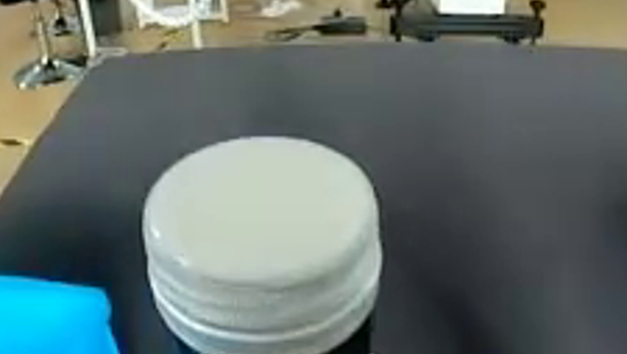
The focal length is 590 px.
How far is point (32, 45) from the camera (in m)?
2.685
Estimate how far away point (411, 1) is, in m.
2.499
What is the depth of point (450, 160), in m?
0.447
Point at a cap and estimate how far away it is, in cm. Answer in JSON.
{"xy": [257, 224], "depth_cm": 9.0}
